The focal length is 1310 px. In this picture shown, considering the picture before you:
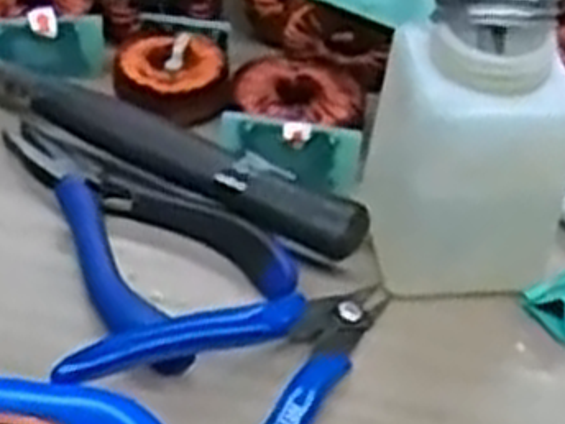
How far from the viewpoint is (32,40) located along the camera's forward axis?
0.513m

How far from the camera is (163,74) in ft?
1.643

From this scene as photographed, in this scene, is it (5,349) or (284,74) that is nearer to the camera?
(5,349)

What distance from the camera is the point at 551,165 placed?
42.0cm

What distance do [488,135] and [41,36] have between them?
0.195 metres

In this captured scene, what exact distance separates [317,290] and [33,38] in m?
0.162

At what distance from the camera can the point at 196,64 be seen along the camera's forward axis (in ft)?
1.688

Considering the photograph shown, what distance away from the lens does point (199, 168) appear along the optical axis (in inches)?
18.48

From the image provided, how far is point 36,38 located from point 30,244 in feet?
0.314

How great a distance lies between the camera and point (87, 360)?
0.387 metres

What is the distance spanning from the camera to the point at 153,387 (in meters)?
0.413

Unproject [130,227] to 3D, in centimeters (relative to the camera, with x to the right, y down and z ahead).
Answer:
(-5.5, 0.6, 46.9)

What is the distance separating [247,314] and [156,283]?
0.151ft

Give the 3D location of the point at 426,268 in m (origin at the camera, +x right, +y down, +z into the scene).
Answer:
(0.048, 0.019, 0.446)

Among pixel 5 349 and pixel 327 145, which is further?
pixel 327 145

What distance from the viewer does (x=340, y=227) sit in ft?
1.468

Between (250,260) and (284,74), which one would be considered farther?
(284,74)

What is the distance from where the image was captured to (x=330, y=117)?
48.4 centimetres

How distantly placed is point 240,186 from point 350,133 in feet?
0.158

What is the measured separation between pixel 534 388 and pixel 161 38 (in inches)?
7.97

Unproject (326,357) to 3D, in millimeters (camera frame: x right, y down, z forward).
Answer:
(14, 47, 428)
